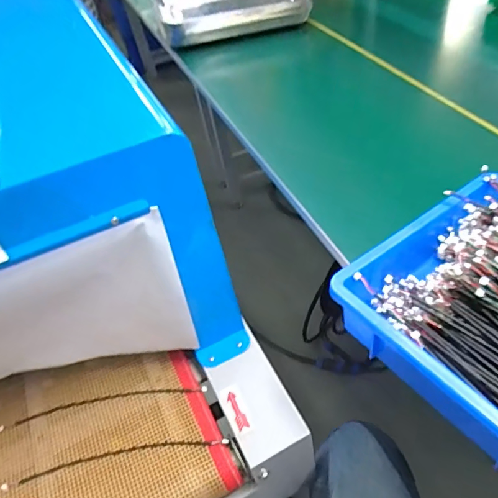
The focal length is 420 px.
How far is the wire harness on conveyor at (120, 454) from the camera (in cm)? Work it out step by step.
Edges: (9, 487), (230, 443)
Real size: about 28.8 cm
Size in the image = sqrt((230 - 9)^2 + (487 - 443)^2) = 225 px
Distance from the camera = focal length * real size / size in the image = 420 * 28.8 / 225 = 53.8 cm
